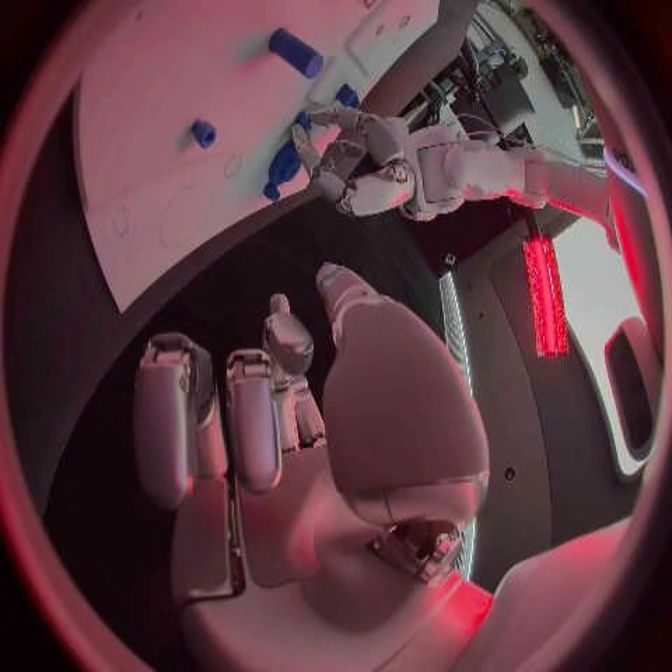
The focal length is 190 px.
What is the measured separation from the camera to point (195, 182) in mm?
121

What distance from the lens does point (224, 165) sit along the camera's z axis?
5.49 inches

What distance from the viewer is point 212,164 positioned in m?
0.124

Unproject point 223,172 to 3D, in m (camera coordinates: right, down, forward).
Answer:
(-0.108, -0.131, 0.145)

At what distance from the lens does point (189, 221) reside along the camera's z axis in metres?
0.150

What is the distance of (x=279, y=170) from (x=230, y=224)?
0.092m

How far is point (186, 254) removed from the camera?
0.181 metres

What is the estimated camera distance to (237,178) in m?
0.172

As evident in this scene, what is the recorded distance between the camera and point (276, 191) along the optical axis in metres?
0.248

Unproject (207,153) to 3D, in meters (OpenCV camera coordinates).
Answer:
(-0.103, -0.122, 0.110)

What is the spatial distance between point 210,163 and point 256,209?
15.2 cm

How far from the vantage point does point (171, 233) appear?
0.135 m

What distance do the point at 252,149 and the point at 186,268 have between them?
0.550 ft

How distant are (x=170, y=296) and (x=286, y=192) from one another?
0.254m

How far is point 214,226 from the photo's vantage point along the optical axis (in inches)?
7.84

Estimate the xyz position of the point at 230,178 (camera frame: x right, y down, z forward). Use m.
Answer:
(-0.109, -0.136, 0.161)

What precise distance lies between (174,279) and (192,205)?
0.380ft
